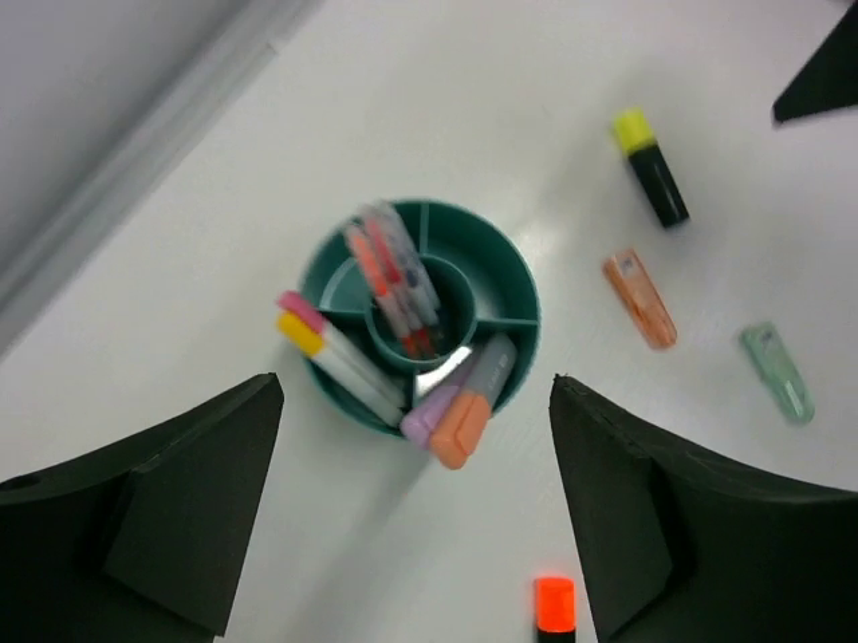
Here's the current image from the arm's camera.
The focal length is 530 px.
To guide a person at the camera from the green marker near <760, 340> to the lilac marker near <418, 425>, do I say go left or right? Answer in JSON.
=> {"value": "left"}
If you widened the canvas to add room next to the green marker near <760, 340> on the side away from the lilac marker near <418, 425>, which edge would you extend, left or right? Answer in JSON.
=> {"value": "right"}
